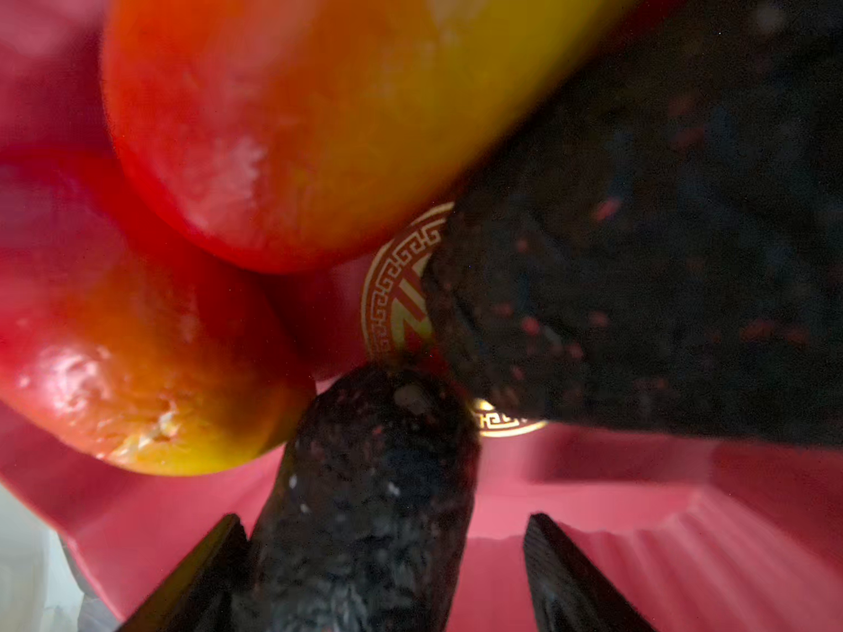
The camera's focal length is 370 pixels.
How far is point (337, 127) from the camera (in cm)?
4.2
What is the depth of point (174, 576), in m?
0.07
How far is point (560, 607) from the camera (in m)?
0.08
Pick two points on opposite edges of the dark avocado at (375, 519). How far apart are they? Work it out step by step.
Actual span ≈ 4.1 cm
Endpoints: (269, 497), (467, 538)
Apparent span = √((467 - 269)² + (538 - 497)²) = 202 px
